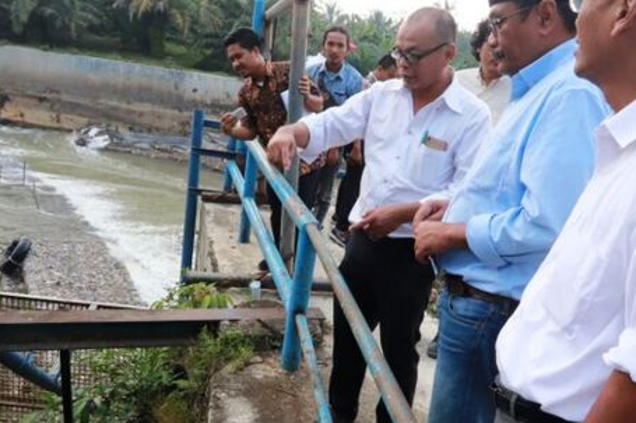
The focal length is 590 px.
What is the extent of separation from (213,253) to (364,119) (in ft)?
8.29

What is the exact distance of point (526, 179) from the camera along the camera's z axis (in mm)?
1426

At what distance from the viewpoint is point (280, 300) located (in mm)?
3646

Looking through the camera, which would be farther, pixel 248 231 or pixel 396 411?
pixel 248 231

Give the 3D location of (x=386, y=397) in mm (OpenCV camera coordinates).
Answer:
(145, 391, 1258)

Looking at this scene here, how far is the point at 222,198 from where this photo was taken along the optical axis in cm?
574

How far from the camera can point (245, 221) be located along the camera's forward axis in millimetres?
4813

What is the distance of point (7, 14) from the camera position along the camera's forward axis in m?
27.4

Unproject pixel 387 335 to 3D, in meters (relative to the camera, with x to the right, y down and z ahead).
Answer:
(0.27, 0.47, 2.26)

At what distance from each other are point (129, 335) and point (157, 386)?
0.40 meters

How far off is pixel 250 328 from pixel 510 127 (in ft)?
6.23

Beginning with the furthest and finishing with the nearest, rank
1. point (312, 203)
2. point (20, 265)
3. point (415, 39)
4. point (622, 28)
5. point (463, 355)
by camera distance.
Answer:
point (20, 265) → point (312, 203) → point (415, 39) → point (463, 355) → point (622, 28)

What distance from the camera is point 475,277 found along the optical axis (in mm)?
1611

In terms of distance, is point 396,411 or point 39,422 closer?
point 396,411

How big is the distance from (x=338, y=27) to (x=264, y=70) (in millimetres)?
1537

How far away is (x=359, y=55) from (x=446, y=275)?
26.8 metres

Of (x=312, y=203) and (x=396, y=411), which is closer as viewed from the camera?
(x=396, y=411)

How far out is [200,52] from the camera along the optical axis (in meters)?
29.2

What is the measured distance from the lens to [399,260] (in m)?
2.21

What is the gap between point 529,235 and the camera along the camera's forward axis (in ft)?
4.56

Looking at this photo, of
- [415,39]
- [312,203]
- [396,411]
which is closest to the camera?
[396,411]

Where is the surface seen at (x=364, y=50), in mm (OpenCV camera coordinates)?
(2254, -7824, 28459)

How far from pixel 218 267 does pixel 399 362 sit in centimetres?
246
